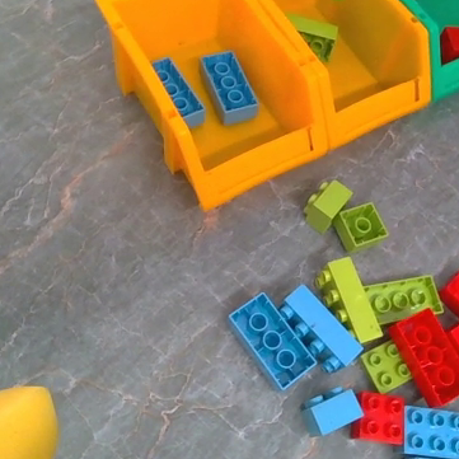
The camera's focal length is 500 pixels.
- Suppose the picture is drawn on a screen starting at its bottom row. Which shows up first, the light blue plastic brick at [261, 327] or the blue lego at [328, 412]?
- The blue lego.
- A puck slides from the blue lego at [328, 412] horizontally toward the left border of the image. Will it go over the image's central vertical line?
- Yes.
